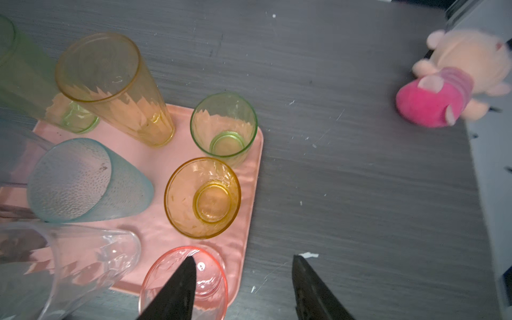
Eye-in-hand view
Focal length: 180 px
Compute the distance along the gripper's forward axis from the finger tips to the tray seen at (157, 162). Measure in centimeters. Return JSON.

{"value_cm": 20.8}

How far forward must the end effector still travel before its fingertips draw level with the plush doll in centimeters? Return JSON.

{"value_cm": 25.5}

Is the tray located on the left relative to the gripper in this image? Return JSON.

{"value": true}

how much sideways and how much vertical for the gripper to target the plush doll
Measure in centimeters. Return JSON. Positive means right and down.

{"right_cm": 34.2, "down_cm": -8.1}

